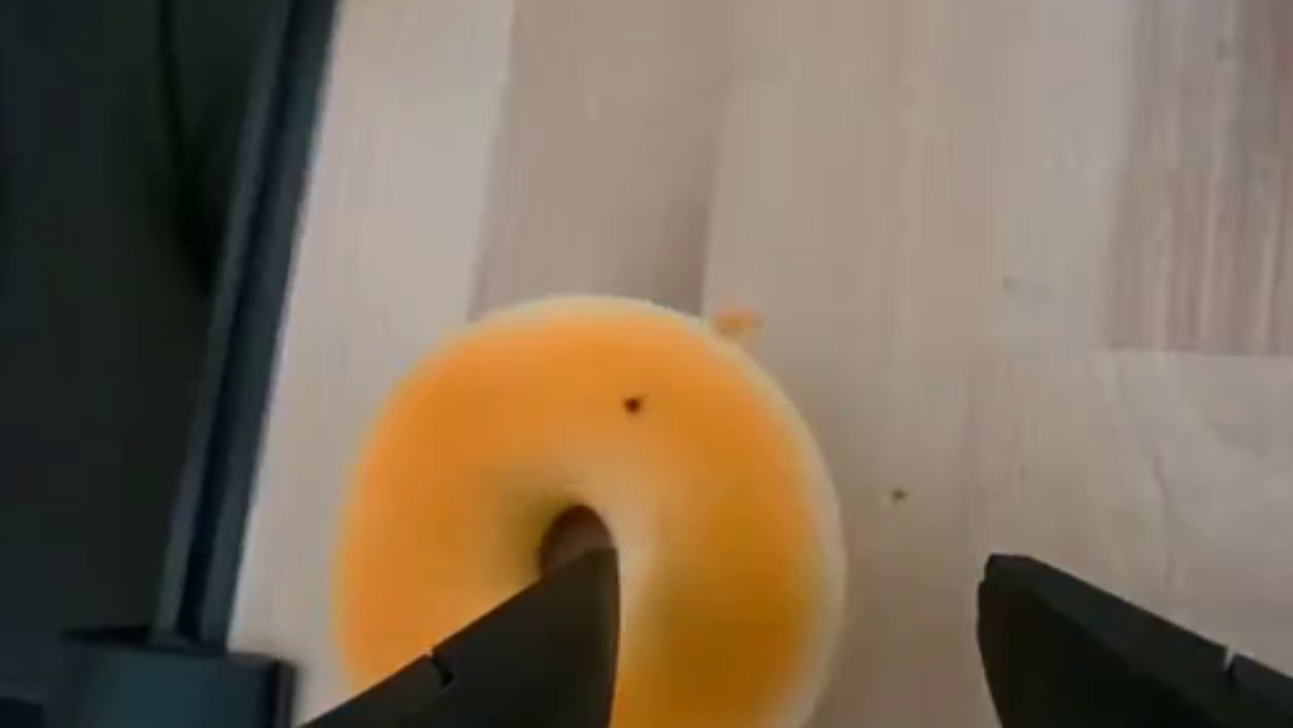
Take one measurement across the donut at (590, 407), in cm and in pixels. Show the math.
Real size ~ 7.6 cm
Opposite edges: (386, 407), (818, 698)
Size in the image = sqrt((818 - 386)**2 + (698 - 407)**2) = 521 px
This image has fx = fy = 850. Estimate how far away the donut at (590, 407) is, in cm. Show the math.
Distance = focal length * real size / size in the image = 850 * 7.6 / 521 = 12.4 cm
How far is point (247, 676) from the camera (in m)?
0.154
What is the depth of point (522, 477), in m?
0.122
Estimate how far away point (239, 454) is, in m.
0.169
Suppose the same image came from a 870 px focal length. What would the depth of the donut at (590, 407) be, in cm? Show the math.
Distance = focal length * real size / size in the image = 870 * 7.6 / 521 = 12.7 cm
